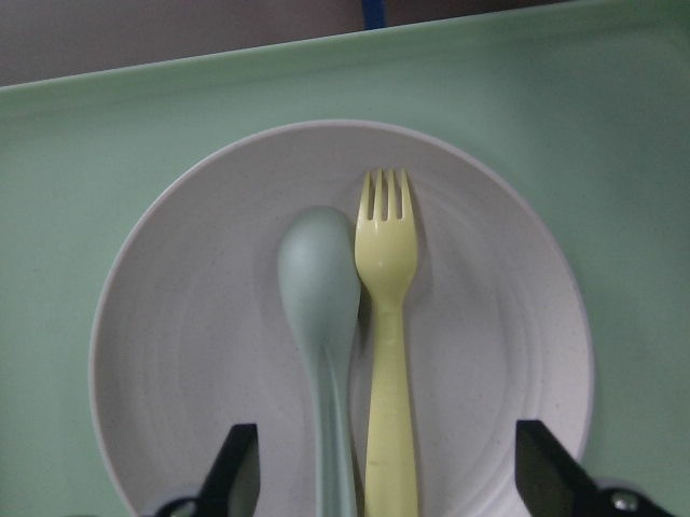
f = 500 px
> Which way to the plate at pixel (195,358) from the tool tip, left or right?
left
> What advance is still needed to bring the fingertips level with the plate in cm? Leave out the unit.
6.3
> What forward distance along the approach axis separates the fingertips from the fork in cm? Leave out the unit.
5.7
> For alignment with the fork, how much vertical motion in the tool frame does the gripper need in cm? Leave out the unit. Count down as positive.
-6.2
